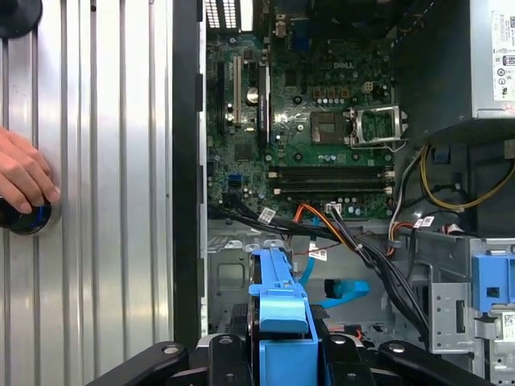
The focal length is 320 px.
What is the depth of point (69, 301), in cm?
42.4
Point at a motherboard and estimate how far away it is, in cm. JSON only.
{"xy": [286, 92], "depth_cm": 41.4}
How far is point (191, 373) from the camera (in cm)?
10.0
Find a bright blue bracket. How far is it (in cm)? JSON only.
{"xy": [492, 271], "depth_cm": 26.0}
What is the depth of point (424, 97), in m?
0.35
